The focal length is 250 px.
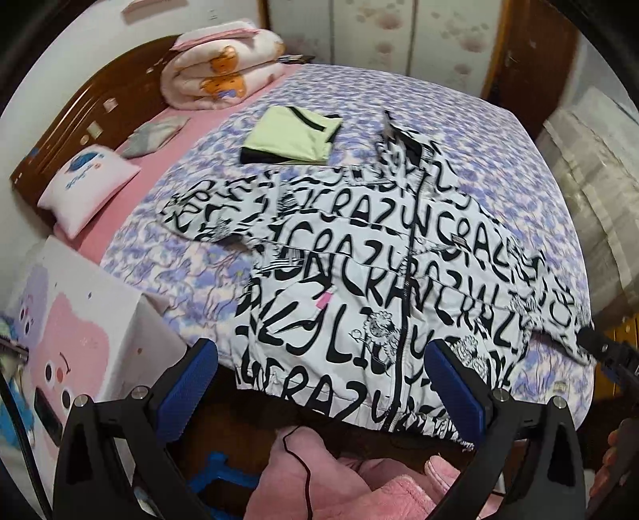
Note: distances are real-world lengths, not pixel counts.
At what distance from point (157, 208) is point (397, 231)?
2.196 feet

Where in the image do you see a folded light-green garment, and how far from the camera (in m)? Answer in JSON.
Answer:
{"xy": [291, 135], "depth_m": 0.701}

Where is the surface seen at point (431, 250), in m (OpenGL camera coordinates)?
(0.249, 0.045, -0.504)

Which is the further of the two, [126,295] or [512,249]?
[512,249]

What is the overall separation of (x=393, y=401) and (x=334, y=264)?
281 millimetres

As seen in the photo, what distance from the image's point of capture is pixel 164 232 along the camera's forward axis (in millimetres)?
561

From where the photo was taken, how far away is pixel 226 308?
45.9 centimetres

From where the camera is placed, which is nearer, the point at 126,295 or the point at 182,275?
the point at 126,295

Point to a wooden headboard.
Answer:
(80, 116)

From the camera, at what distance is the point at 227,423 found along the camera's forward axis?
88.6 centimetres

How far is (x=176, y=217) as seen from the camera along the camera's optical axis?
22.32 inches

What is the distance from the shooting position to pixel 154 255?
0.527m

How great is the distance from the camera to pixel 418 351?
1.331ft

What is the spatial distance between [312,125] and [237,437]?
1.271 meters

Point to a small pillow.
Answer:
(88, 184)

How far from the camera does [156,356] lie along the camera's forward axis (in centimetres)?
38.7

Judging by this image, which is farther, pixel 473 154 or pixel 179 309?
pixel 473 154

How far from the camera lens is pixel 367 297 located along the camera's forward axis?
0.463 m

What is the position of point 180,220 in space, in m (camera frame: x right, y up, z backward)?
(-0.356, 0.130, -0.557)

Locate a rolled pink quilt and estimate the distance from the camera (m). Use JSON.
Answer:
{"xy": [219, 72], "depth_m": 0.829}

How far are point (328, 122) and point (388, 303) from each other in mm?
639
